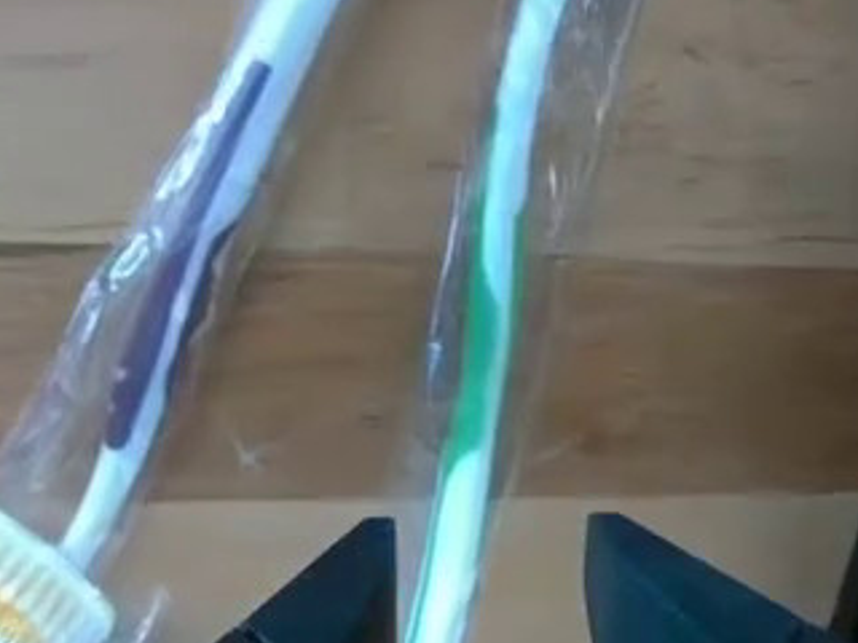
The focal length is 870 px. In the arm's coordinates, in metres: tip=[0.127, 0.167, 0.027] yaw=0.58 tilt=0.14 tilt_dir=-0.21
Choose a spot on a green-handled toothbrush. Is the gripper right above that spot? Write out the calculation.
Green-handled toothbrush: pixel (462, 397)
Spot straight below the gripper: (463, 402)
Gap right in the image ≈ 0.000 m
Gap up in the image ≈ 0.000 m
Image right, in the arm's axes = (cos(yaw), sin(yaw)) = (cos(0.58), sin(0.58)) = (0.836, 0.548)
Image up, in the arm's axes = (-sin(yaw), cos(yaw)) = (-0.548, 0.836)
Move = gap right × image right + gap up × image up = 0.000 × (0.836, 0.548) + 0.000 × (-0.548, 0.836) = (0.000, 0.000) m
Target = tip + move = (0.127, 0.167) + (0.000, 0.000) = (0.127, 0.167) m
Distance to move = √(0.000² + 0.000²) = 0.000 m
Lined up (within 0.02 m)? 0.000 < 0.02, so yes
